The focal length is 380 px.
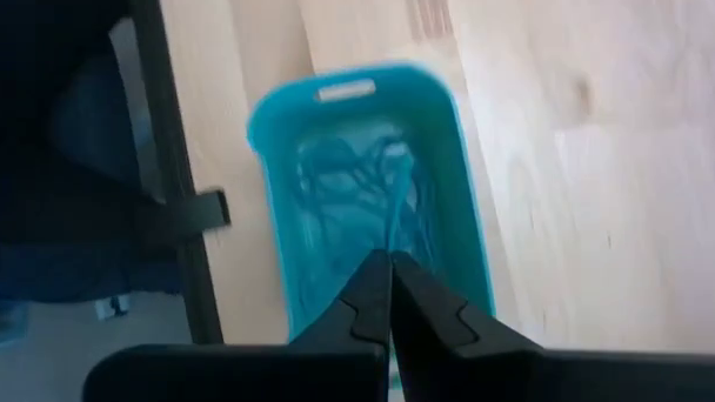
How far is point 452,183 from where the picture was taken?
0.20 m

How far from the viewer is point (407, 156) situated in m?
0.24

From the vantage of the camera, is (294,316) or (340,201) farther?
(340,201)

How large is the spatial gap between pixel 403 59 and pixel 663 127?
171 millimetres

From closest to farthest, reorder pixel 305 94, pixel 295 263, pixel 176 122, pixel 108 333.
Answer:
pixel 305 94 < pixel 295 263 < pixel 176 122 < pixel 108 333

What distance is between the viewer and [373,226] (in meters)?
0.24

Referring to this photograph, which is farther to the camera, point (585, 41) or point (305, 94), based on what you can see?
point (585, 41)

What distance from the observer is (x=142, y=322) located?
0.90 metres

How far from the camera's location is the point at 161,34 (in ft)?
0.82

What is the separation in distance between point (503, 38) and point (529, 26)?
0.02 meters

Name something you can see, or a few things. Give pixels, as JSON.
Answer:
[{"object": "blue rubber bands", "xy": [361, 192]}]

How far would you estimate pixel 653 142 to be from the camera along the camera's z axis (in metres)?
0.24

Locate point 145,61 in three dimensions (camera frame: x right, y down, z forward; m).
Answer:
(-0.140, -0.092, 0.249)

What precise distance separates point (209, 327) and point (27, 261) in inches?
17.25

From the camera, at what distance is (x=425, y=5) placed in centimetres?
24.8

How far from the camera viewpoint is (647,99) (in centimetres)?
24.1

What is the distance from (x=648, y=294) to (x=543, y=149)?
0.364 feet

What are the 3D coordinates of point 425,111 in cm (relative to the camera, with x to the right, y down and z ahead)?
(3.8, -5.0, 21.3)
